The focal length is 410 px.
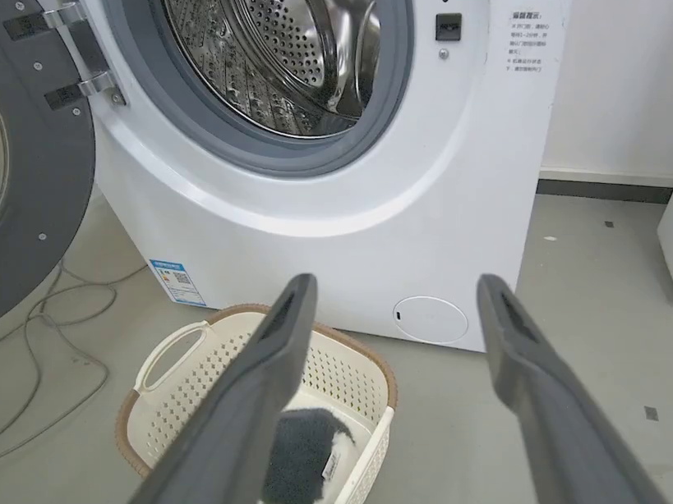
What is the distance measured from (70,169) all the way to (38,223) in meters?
0.074

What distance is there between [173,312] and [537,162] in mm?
735

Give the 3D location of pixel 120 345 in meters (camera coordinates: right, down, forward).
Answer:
(-0.405, 0.178, 0.807)

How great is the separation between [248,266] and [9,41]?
0.377 metres

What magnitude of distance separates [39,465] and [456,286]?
2.222 feet

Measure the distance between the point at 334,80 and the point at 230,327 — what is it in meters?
0.528

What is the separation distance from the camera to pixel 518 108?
358mm

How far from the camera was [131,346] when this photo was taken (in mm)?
801

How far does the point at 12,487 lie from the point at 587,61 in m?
1.206

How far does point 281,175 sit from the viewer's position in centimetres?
54.0

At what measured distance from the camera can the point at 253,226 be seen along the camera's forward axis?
596 millimetres

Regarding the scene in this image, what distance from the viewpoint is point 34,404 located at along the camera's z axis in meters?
0.738

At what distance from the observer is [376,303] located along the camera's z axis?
2.031ft

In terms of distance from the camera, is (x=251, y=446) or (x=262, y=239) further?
(x=262, y=239)

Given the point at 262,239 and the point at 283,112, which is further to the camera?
the point at 283,112

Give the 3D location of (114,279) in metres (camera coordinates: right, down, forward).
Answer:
(-0.498, 0.063, 0.975)

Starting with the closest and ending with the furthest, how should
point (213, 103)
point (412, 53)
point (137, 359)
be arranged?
point (412, 53)
point (213, 103)
point (137, 359)

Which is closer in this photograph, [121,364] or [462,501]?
[462,501]

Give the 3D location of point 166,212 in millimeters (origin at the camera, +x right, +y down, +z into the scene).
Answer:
(-253, -60, 642)

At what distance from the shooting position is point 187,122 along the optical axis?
54.0 cm

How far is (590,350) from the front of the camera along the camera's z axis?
615 millimetres

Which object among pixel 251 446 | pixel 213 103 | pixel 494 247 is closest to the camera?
pixel 251 446

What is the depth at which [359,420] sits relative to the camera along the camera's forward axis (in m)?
0.564
